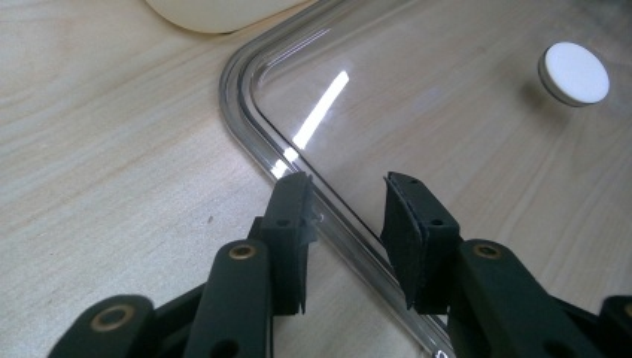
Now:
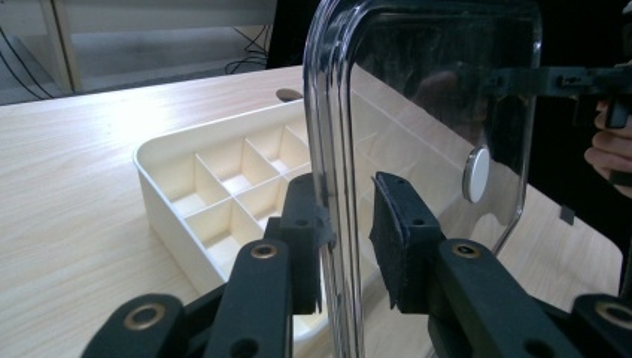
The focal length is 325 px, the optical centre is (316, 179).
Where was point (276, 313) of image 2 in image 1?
on the gripper
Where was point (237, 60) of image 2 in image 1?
out of view
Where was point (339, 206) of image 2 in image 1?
moved
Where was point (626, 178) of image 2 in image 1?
out of view
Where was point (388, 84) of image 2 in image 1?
out of view
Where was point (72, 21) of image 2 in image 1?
out of view
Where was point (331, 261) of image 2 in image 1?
moved
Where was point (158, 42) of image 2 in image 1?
out of view
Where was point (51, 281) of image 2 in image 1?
out of view
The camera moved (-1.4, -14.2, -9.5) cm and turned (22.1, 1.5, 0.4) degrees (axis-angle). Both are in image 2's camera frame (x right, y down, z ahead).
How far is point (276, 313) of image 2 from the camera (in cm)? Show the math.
Match in image 1: it moves with the camera, so can't triangulate
Estimated depth ≈ 5.4 cm
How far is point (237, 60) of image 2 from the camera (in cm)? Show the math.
Match in image 1: out of view, so can't triangulate
Estimated depth ≈ 189.7 cm
